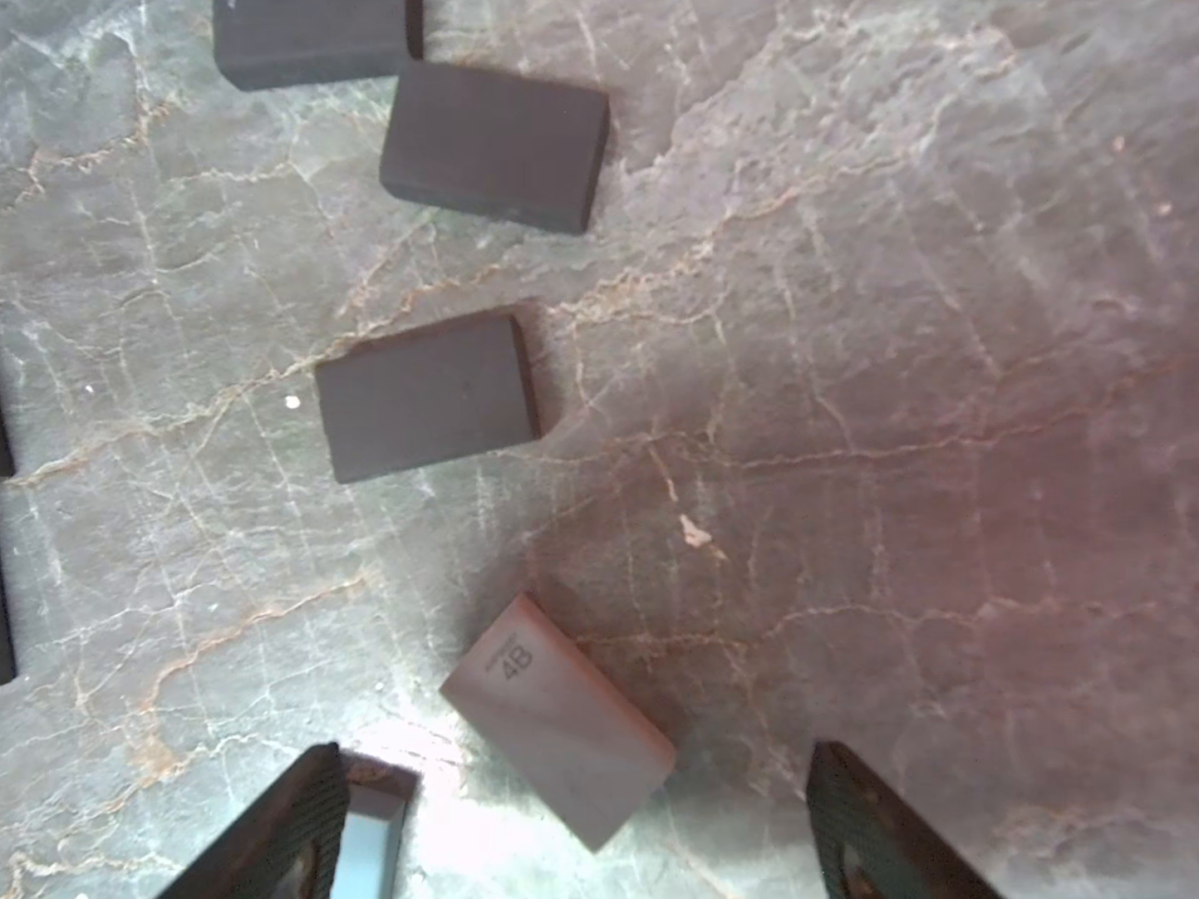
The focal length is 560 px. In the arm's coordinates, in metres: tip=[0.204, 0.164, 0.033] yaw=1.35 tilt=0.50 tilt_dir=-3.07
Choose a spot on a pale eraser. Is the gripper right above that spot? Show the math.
Pale eraser: at (528, 690)
Going straight down, the gripper lands at: (592, 737)
Error right in the picture ~ -0.013 m
Error up in the picture ~ 0.008 m
Picture right, in the arm's axes = (cos(yaw), sin(yaw)) = (cos(1.35), sin(1.35)) = (0.219, 0.976)
Picture up, in the arm's axes = (-sin(yaw), cos(yaw)) = (-0.976, 0.219)
Move = error right * picture right + error up * picture up = -0.013 * (0.219, 0.976) + 0.008 * (-0.976, 0.219) = (-0.011, -0.011) m
Goal = tip + move = (0.204, 0.164) + (-0.011, -0.011) = (0.193, 0.153) m
Length of the move = sqrt((-0.011)**2 + (-0.011)**2) = 0.016 m
Lined up (within 0.02 m)? 0.016 < 0.02, so yes
